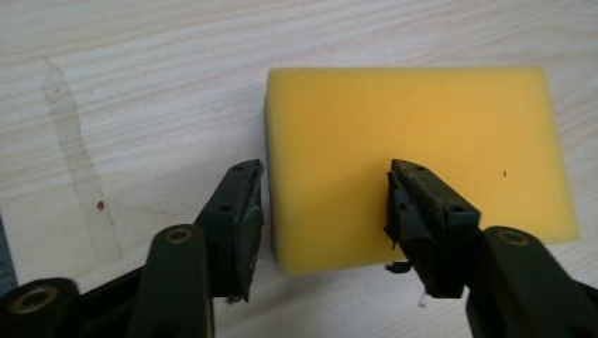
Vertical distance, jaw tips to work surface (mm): 26
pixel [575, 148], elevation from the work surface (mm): 0
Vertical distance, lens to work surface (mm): 137
